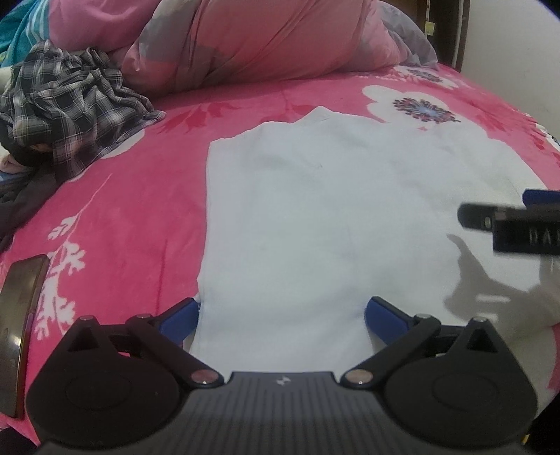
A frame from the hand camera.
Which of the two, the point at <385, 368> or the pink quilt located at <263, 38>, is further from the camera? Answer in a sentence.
The pink quilt located at <263, 38> is deeper.
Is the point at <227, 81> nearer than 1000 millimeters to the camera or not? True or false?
True.
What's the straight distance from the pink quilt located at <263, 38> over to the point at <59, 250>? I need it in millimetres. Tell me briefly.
Best guess: 445 millimeters.
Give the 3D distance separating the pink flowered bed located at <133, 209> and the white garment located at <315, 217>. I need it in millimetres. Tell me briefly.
Estimated: 167 millimeters.
